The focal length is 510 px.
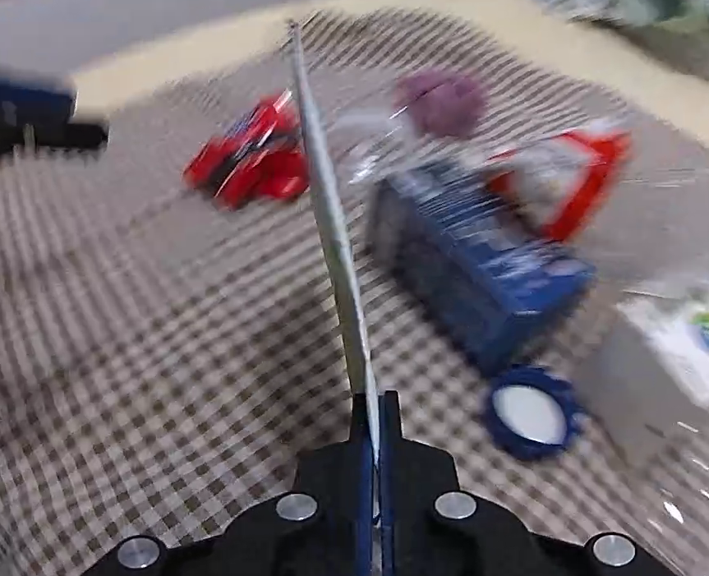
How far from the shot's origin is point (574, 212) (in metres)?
0.27

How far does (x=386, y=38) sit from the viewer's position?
58.4 cm

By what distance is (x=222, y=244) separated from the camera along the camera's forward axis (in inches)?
13.90

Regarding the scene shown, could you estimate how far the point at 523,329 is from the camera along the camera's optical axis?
25.7 centimetres

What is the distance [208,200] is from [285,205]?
0.209 ft

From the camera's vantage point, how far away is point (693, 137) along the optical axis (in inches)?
21.36

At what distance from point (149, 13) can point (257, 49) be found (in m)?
0.80

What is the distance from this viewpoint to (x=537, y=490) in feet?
0.77

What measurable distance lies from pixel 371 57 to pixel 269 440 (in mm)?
494

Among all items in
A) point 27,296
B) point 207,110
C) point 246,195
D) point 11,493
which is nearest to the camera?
point 11,493

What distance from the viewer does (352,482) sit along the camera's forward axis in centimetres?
9.4

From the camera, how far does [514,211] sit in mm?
292

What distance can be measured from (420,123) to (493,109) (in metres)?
0.12

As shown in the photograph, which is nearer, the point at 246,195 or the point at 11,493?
the point at 11,493

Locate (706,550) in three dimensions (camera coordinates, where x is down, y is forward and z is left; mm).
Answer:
(148, 202, -193)

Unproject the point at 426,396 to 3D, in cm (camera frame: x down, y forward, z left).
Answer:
(6.0, 27.2, -3.9)

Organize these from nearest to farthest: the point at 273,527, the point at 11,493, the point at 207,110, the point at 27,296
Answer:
1. the point at 273,527
2. the point at 11,493
3. the point at 27,296
4. the point at 207,110

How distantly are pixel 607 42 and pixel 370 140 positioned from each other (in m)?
0.75

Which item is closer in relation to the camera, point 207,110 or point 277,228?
point 277,228

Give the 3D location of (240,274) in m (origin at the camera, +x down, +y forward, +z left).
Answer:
(-0.009, 0.333, 0.076)

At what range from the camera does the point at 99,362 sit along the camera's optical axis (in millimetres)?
279

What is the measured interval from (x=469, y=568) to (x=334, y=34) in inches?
25.50

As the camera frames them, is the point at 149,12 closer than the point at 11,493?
No
